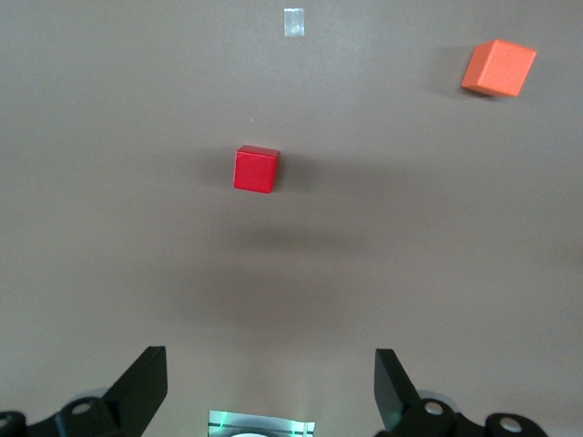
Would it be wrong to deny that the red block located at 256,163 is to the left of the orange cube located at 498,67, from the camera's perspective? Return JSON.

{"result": "yes"}

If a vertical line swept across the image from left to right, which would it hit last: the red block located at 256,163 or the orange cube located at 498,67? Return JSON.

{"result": "the orange cube"}

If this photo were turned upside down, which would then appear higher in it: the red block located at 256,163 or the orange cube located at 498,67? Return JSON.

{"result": "the red block"}

